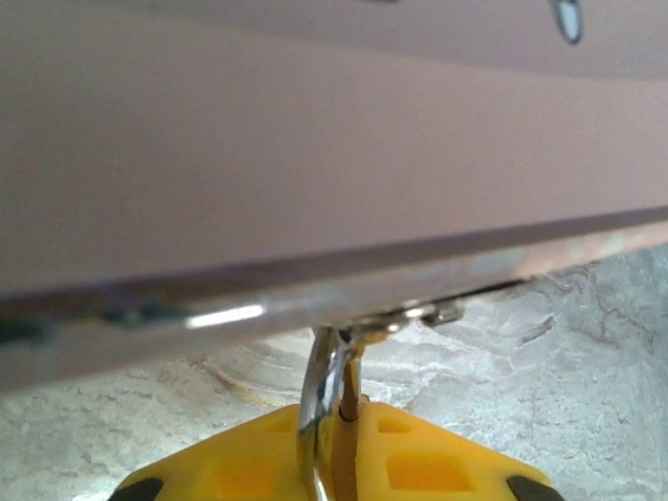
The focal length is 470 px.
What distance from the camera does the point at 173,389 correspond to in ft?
0.392

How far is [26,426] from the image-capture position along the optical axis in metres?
0.102

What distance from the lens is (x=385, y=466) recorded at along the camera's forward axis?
67mm

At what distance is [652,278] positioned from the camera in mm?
260

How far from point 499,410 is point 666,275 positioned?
156 millimetres

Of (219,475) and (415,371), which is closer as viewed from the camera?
(219,475)

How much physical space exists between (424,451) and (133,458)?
8.0cm

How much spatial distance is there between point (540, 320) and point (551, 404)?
3.9 cm

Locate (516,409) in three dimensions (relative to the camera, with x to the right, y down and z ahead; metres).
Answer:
(0.077, 0.067, 0.196)

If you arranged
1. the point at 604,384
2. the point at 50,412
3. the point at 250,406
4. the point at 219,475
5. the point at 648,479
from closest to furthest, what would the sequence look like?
the point at 219,475 → the point at 50,412 → the point at 250,406 → the point at 604,384 → the point at 648,479

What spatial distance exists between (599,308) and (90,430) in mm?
227

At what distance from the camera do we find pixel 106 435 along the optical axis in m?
0.111

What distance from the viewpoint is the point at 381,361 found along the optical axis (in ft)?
0.515

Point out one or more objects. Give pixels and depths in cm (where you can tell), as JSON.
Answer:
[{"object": "silvery shackle", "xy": [321, 411], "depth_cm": 7.2}, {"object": "clasp", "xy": [404, 316]}]

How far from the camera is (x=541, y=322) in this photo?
0.673ft

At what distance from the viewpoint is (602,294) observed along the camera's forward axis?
0.232 m

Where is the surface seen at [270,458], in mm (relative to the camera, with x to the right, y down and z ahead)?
(-10, 32, 70)

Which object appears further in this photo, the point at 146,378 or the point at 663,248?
the point at 663,248
